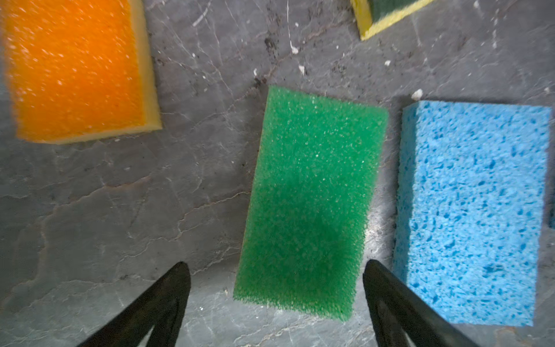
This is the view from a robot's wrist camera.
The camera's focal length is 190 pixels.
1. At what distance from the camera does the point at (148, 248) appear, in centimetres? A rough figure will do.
13
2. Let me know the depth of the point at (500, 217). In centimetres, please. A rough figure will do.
11
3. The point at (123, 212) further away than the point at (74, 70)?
Yes.
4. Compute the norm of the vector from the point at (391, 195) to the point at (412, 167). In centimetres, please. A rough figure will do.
2
